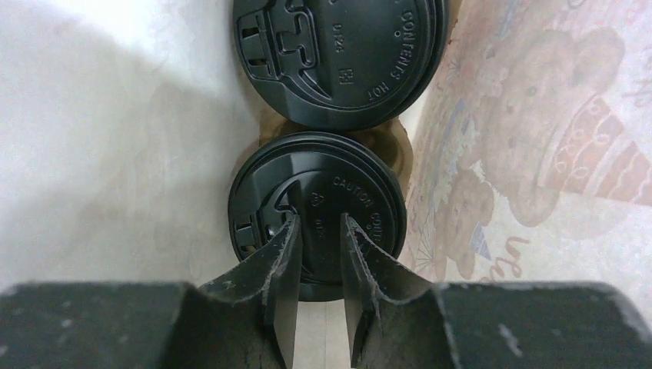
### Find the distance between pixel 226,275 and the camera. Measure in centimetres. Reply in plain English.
The scene depth at pixel 226,275 is 8 cm.

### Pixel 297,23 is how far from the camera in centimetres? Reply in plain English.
Pixel 297,23 lies at roughly 13 cm from the camera.

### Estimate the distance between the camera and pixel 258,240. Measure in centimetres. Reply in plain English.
The depth of pixel 258,240 is 17 cm.

